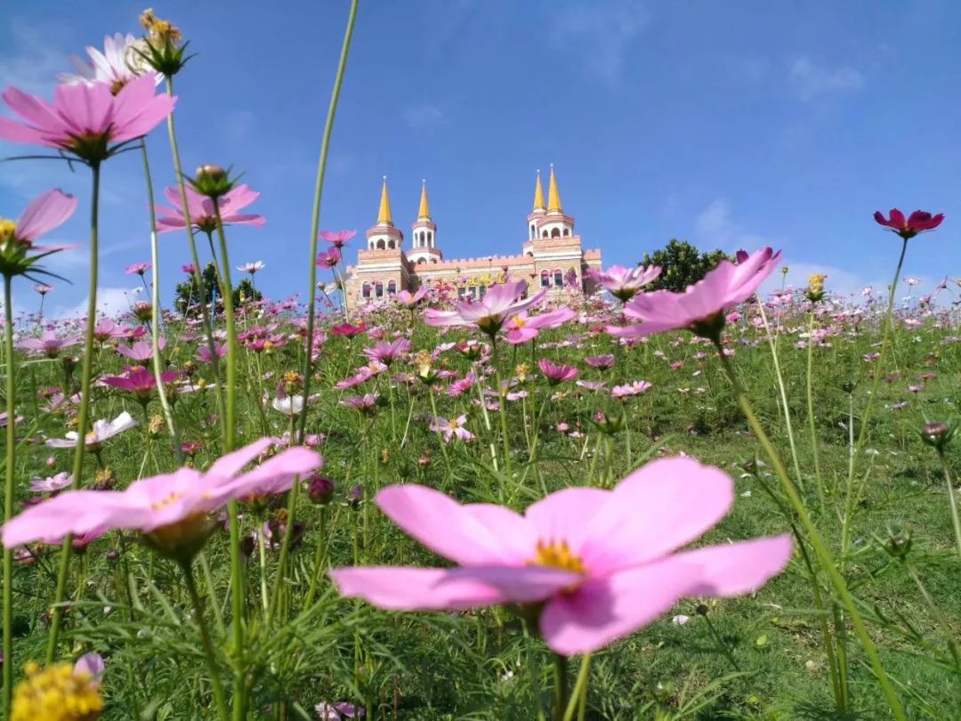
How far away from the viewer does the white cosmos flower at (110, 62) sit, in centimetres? Roughly 61.2 centimetres.
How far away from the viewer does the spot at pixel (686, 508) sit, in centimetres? Roughly 27.2 centimetres.
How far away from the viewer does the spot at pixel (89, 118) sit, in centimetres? Roughly 43.0 centimetres.
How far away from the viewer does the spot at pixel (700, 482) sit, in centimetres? Roughly 27.4 centimetres.
